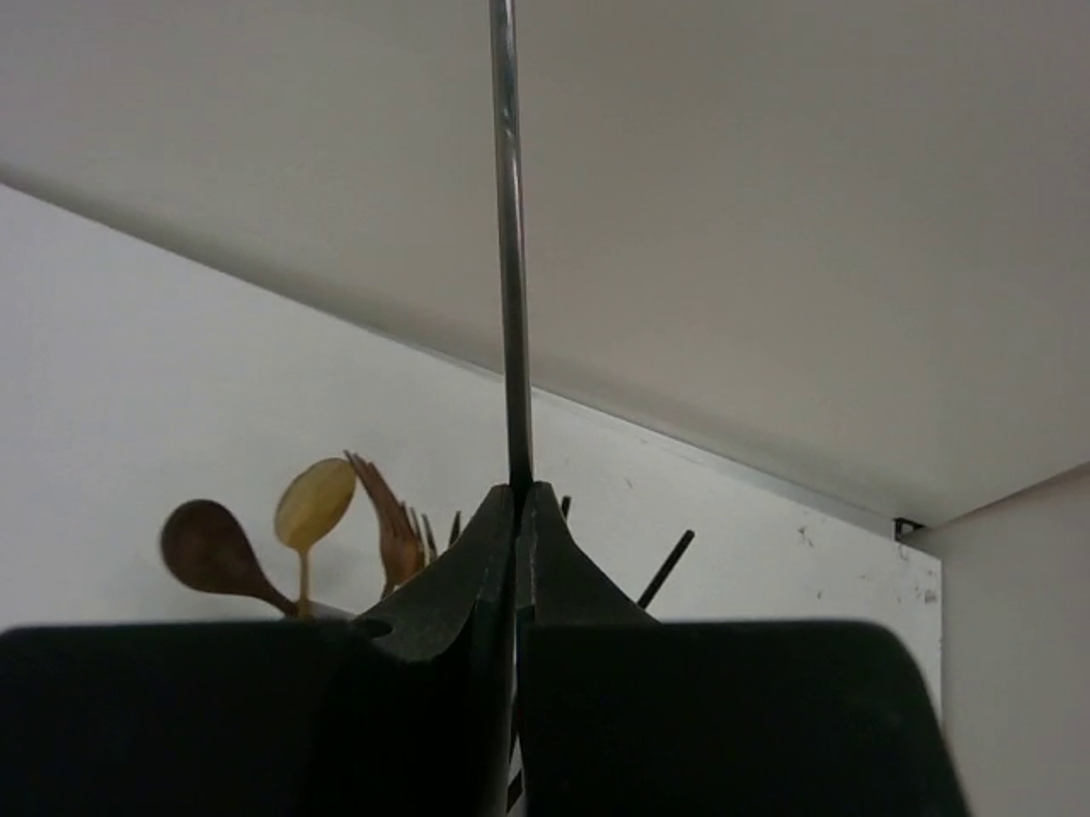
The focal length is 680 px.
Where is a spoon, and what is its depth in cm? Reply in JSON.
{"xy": [206, 548], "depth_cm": 26.4}
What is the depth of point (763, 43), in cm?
25.3
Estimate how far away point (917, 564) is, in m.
0.48
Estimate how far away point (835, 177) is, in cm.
29.2
